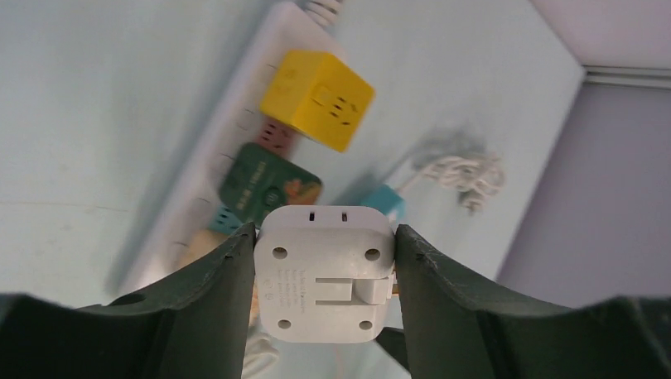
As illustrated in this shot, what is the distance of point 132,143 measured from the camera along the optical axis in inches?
11.00

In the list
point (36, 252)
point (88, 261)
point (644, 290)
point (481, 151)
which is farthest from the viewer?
point (644, 290)

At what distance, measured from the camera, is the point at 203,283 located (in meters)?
0.08

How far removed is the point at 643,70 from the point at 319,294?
30.77 inches

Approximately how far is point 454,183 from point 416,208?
66 millimetres

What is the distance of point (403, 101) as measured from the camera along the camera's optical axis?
43.4 centimetres

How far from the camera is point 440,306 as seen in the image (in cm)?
8.3

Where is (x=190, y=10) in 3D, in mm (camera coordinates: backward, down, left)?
(-272, -139, 112)

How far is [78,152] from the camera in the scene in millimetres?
260

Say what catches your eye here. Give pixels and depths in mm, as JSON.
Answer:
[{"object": "yellow cube", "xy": [318, 96], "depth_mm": 259}, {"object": "plug", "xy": [325, 274], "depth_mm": 141}]

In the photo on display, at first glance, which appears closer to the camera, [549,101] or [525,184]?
[549,101]

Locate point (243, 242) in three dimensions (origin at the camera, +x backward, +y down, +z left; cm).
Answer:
(-11.7, 1.8, 3.0)

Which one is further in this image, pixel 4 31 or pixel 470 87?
pixel 470 87

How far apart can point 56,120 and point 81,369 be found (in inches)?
10.66

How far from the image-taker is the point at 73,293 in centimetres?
29.0

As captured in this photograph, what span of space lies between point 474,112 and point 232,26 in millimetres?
370

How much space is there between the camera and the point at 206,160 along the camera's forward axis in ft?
0.95

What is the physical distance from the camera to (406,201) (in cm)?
50.1
